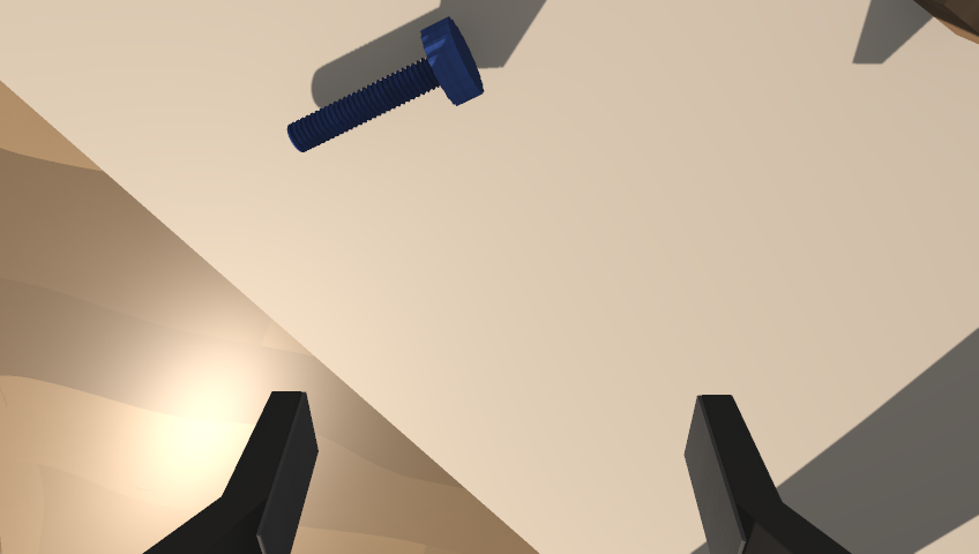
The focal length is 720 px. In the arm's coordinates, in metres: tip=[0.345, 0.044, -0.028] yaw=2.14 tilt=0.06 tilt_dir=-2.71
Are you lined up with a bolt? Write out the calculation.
Bolt: pixel (398, 88)
Where the gripper would land: (499, 265)
Gap right in the picture ≈ -0.025 m
Gap up in the picture ≈ 0.056 m
Picture right, in the arm's axes = (cos(yaw), sin(yaw)) = (cos(2.14), sin(2.14)) = (-0.539, 0.842)
Picture up, in the arm's axes = (-sin(yaw), cos(yaw)) = (-0.842, -0.539)
Move = gap right × picture right + gap up × picture up = -0.025 × (-0.539, 0.842) + 0.056 × (-0.842, -0.539) = (-0.034, -0.051) m
Goal = tip + move = (0.345, 0.044) + (-0.034, -0.051) = (0.311, -0.007) m
Length of the move = √((-0.034)² + (-0.051)²) = 0.061 m
Lined up (within 0.02 m)? 0.061 ≥ 0.02, so no
